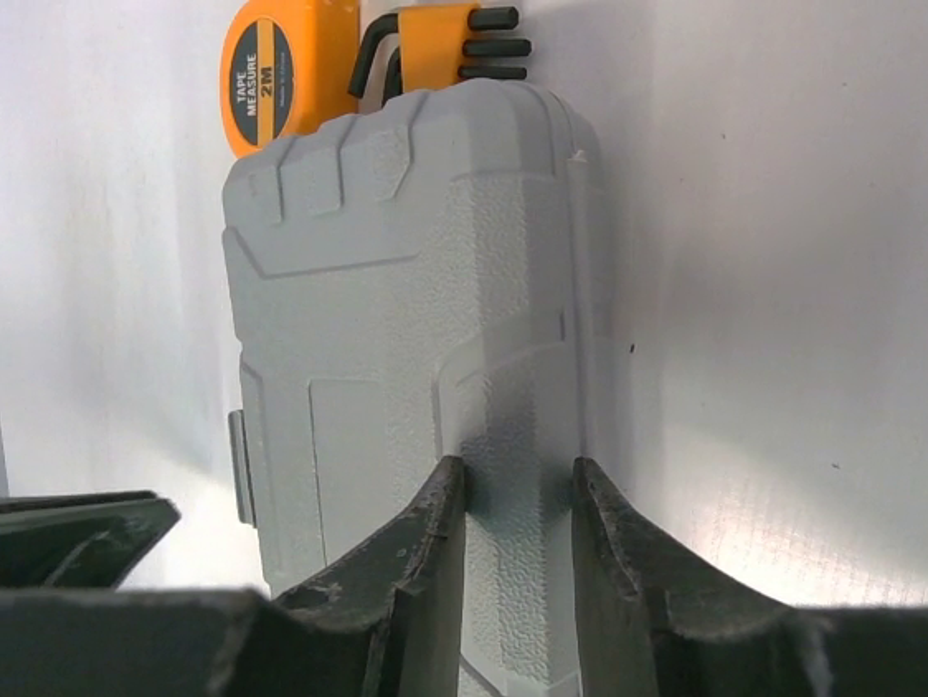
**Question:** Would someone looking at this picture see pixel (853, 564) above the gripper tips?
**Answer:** no

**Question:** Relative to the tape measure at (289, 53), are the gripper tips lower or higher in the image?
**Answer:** lower

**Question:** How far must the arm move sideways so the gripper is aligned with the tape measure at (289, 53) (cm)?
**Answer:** 7.7 to the left

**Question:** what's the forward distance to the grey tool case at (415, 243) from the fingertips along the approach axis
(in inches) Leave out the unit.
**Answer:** 1.6

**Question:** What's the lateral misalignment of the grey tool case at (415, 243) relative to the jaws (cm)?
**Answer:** 2.5 to the left

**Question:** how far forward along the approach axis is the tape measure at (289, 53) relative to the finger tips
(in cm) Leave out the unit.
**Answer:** 14.1

